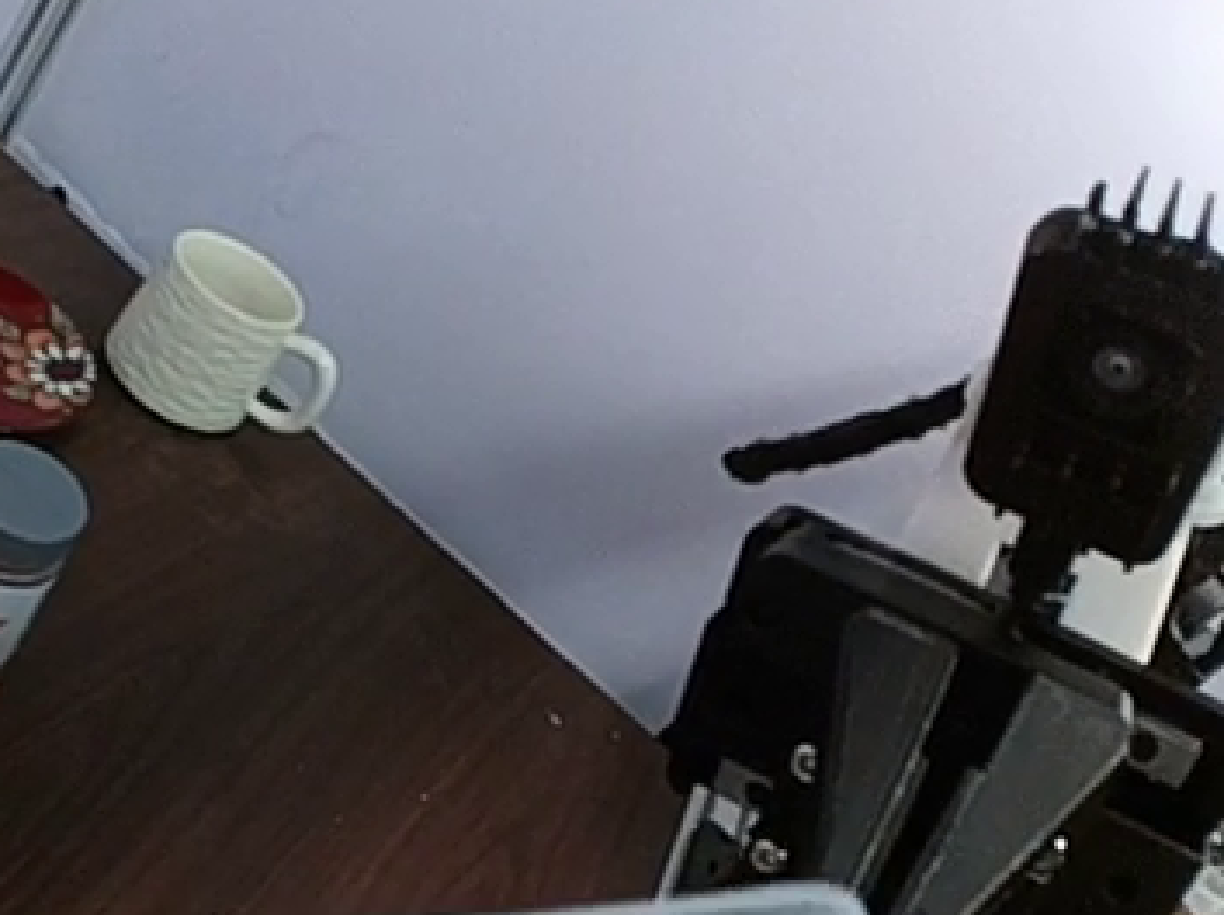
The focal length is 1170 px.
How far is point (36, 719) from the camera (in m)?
0.468
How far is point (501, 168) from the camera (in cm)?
73.5
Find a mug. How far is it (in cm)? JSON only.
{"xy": [206, 334], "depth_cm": 64.6}
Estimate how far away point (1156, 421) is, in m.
0.142
